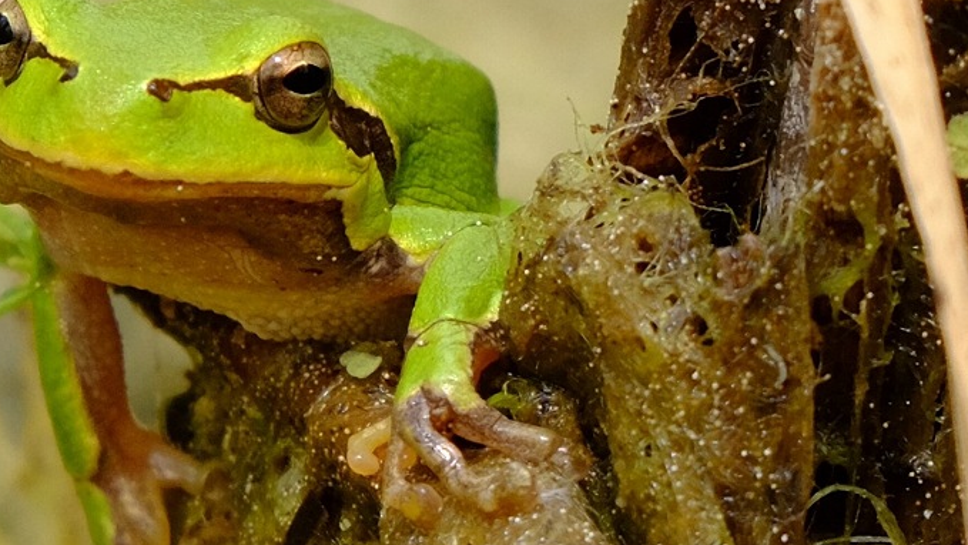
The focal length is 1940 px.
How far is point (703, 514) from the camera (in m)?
0.074
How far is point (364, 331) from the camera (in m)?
0.095
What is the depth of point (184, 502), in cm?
9.9
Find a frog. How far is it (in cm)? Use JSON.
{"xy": [251, 217], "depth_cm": 8.8}
